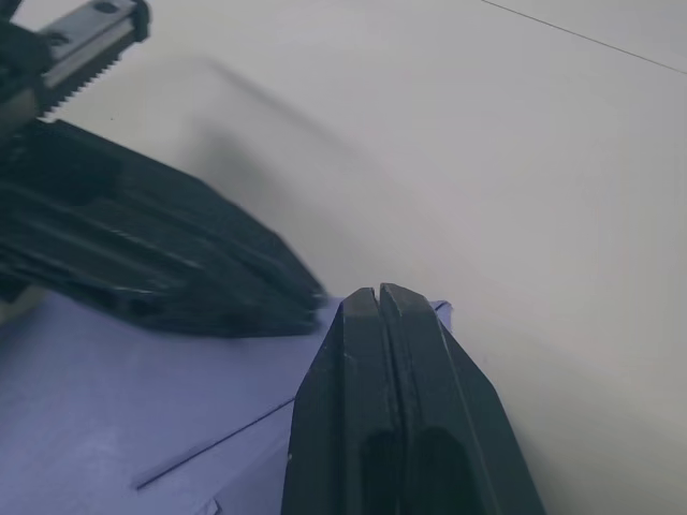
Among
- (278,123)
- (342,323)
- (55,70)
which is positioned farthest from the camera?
(278,123)

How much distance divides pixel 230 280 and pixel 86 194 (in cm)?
3.7

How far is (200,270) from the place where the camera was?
0.285 ft

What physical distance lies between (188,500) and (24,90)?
0.322 ft

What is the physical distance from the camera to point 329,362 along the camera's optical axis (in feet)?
0.227

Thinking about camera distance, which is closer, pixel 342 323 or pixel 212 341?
pixel 342 323

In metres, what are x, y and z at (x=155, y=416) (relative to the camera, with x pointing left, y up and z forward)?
(0.044, -0.038, 0.096)

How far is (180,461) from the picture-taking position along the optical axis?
0.291 ft

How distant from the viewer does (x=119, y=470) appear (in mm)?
90

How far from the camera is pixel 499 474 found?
5.6 cm

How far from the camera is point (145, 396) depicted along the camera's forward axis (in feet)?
0.327

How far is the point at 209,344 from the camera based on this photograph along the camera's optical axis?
105mm

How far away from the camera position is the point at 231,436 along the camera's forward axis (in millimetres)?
92

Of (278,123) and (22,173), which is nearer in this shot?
(22,173)

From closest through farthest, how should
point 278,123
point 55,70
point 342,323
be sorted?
point 342,323
point 55,70
point 278,123

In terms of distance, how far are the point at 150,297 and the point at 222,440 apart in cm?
3.5

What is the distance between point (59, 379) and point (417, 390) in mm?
93

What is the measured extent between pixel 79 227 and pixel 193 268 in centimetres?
2.6

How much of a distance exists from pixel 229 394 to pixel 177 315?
23 mm

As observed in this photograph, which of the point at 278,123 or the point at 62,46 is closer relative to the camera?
the point at 62,46

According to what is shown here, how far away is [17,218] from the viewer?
86 millimetres

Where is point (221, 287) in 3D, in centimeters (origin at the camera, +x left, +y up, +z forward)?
(2.6, -0.7, 9.0)

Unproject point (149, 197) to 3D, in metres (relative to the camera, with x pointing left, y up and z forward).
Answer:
(0.043, 0.013, 0.093)
